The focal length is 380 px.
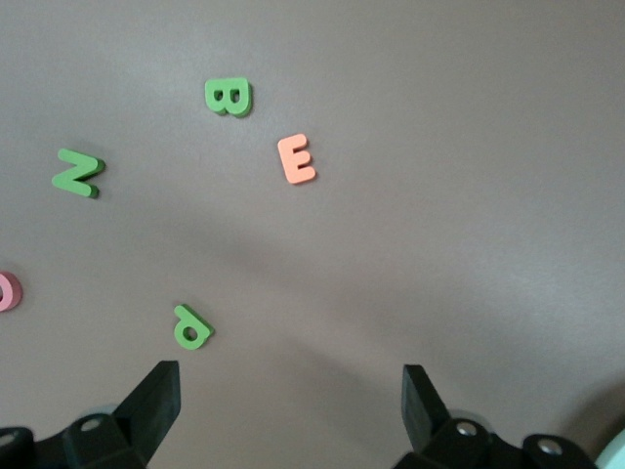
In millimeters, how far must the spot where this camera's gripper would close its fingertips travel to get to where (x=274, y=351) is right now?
123

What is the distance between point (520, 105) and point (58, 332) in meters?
0.384

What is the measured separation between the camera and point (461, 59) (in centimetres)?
25.8

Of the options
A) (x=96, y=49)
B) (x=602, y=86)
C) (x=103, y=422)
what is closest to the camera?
(x=103, y=422)

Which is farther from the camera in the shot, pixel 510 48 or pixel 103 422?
pixel 510 48

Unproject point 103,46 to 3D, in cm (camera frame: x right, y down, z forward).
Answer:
(-15.6, -14.1, 27.5)

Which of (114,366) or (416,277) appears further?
(114,366)

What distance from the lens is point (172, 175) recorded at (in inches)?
10.99

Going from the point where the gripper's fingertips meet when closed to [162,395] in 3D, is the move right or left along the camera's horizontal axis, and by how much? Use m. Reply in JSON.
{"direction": "left", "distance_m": 0.044}

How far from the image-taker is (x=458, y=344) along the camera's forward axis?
0.274 metres

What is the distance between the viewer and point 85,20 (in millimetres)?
274

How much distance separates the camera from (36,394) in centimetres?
30.1

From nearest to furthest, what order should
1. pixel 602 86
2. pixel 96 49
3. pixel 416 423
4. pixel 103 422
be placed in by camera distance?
pixel 103 422
pixel 416 423
pixel 602 86
pixel 96 49

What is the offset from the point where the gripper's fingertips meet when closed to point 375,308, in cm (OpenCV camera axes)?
(5.4, -1.2, 11.2)

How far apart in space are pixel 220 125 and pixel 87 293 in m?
0.166

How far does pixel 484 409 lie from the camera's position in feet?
0.906

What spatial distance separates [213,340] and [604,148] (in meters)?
0.310

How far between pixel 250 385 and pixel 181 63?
244 millimetres

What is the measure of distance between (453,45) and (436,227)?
0.125m

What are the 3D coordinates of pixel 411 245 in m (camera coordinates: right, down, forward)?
(0.069, 0.005, 0.271)

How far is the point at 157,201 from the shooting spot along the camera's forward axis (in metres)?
0.282

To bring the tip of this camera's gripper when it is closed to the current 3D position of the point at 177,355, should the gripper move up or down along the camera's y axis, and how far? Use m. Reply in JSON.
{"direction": "down", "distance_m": 0.027}

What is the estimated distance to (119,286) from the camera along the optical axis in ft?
0.949

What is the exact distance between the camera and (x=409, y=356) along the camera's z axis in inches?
10.91

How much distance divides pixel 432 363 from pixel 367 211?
0.398ft

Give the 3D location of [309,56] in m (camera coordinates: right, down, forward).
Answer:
(-0.005, -0.128, 0.265)

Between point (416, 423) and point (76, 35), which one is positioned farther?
point (76, 35)
